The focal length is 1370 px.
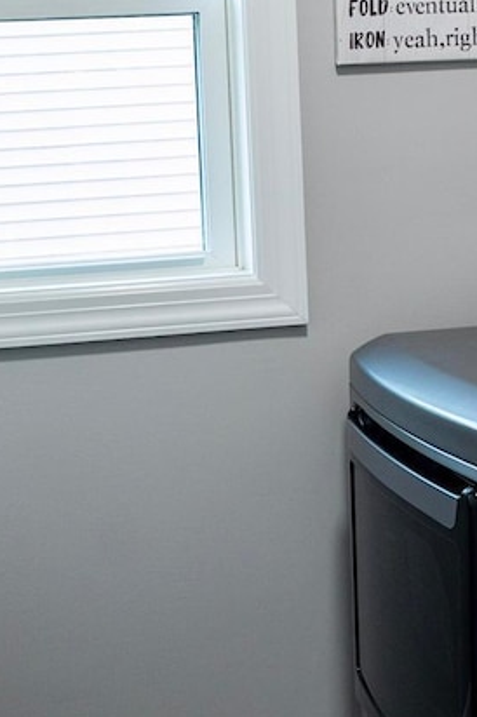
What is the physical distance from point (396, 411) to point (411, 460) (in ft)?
0.25

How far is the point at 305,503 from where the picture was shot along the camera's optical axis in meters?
2.46

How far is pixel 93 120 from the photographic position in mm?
2353

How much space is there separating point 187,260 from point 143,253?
0.26 ft

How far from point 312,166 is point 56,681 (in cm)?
100

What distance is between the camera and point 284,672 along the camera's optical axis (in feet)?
8.19

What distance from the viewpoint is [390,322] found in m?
2.44

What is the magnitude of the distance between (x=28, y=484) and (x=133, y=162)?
0.59 m

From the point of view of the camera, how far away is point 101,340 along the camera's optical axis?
7.61 ft

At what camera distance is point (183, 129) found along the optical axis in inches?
94.3

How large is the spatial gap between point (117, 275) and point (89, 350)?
0.49ft

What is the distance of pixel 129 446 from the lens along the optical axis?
2.37 meters

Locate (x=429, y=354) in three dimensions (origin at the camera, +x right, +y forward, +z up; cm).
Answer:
(30, 214, 1)

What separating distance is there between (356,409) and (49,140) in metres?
0.70

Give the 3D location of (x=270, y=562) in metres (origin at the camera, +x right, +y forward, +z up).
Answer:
(0.06, 2.46, -0.36)

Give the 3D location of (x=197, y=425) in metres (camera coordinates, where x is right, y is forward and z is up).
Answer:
(-0.07, 2.39, -0.12)

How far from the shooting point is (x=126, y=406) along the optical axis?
2.36 m

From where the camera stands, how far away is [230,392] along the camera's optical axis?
240cm
